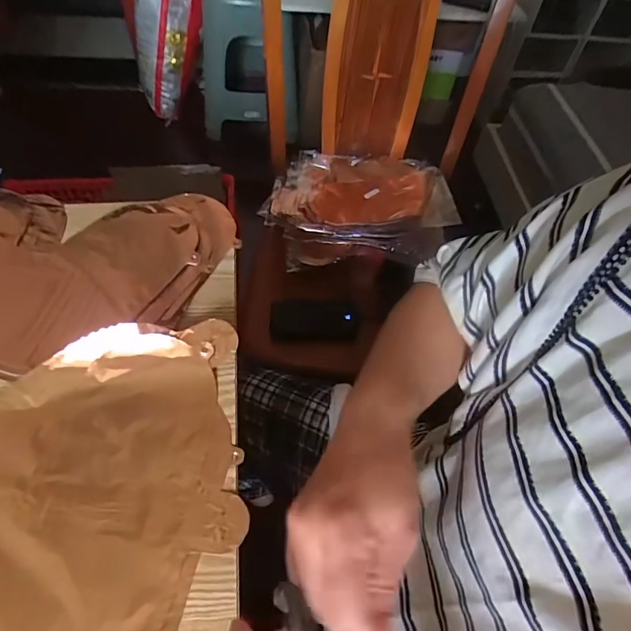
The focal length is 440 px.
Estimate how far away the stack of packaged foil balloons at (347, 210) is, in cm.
87.5
